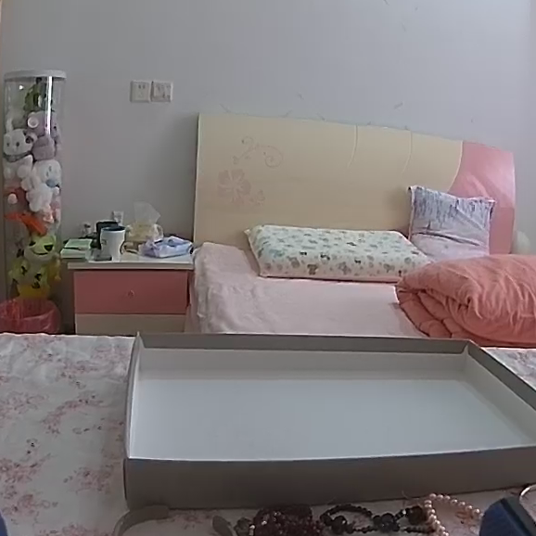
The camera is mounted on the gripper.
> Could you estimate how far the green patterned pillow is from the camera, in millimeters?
2031 mm
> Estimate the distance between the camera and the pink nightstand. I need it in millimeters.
2123 mm
